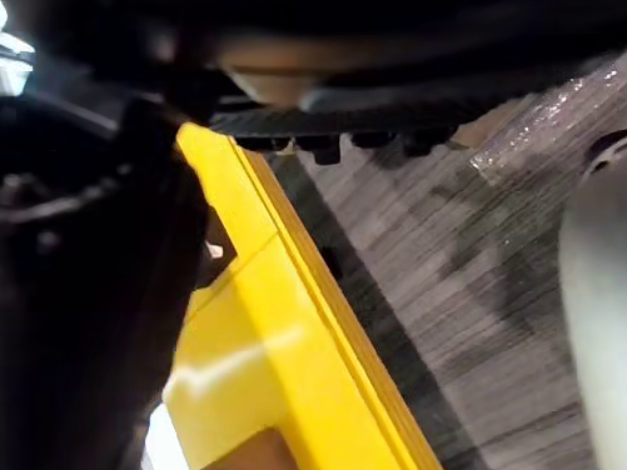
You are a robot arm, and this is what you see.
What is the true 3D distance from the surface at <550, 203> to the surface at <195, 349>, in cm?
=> 63 centimetres
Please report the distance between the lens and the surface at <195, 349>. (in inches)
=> 28 inches
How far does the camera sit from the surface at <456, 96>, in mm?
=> 63 millimetres
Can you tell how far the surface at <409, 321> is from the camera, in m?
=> 0.66 metres
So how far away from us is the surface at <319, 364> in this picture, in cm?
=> 52 centimetres
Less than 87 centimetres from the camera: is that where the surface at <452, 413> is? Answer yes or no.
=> yes
